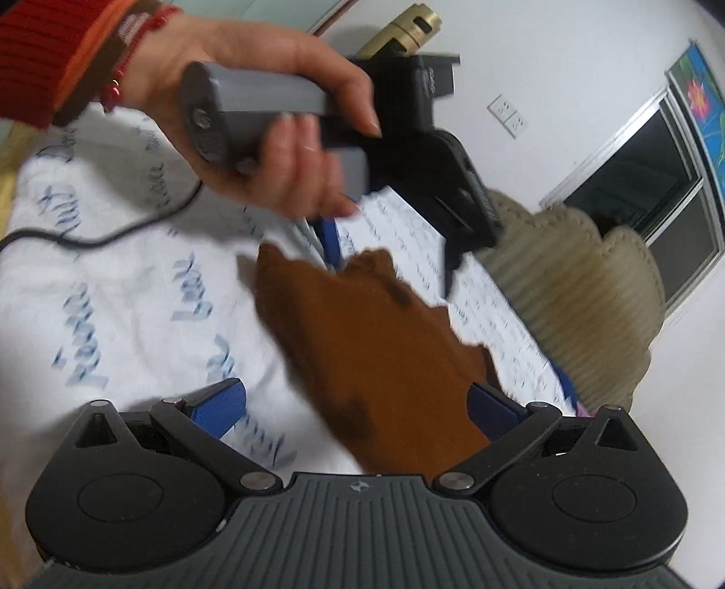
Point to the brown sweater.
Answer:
(385,363)

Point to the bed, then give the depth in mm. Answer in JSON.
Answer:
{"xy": [136, 295], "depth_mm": 130}

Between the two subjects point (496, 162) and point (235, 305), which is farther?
point (496, 162)

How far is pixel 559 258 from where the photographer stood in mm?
1269

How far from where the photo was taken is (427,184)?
7.62 inches

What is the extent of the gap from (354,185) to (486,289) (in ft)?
2.112

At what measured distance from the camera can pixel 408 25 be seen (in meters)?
0.775

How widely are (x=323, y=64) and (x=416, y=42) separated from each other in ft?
3.318

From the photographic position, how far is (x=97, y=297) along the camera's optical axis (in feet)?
0.367

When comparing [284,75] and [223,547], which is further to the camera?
[284,75]

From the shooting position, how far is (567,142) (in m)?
1.085

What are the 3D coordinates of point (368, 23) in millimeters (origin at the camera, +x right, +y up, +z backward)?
(38, 1050, -944)

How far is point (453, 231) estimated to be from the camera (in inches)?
8.07

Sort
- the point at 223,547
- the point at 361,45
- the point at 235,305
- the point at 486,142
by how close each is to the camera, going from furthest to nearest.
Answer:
the point at 486,142, the point at 361,45, the point at 235,305, the point at 223,547

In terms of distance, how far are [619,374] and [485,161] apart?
4.836ft

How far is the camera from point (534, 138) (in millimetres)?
1102

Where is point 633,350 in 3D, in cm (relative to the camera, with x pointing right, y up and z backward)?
(157.4, -27.2, -144.2)

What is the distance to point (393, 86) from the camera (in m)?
0.165

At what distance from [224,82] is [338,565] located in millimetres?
144
